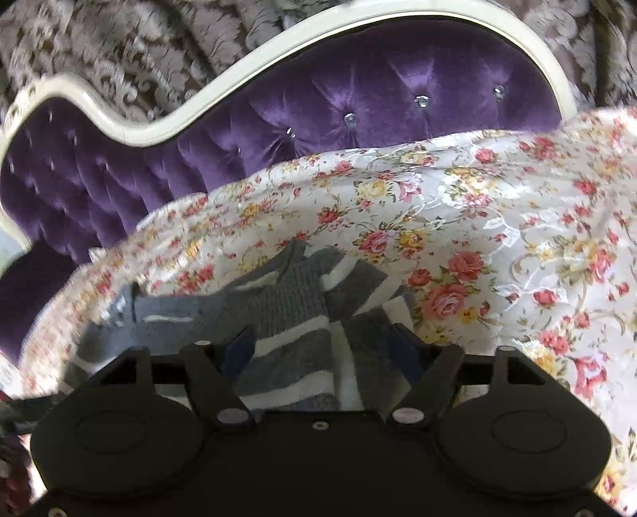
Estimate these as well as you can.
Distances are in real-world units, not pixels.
Going straight from the spot at 489,454 to the spot at 173,304 covers 11.4 in.
Of the spot at 174,219 and the spot at 522,272, the one farther from the camera is the spot at 174,219.
The spot at 397,500 has a depth from the camera of 1.4 in.
The camera is separated from the spot at 126,253 by 18.3 in.
Between the spot at 489,454 and the spot at 173,304, the one lying at greater depth is the spot at 173,304.
The scene depth at the spot at 533,82 is 10.1 in.
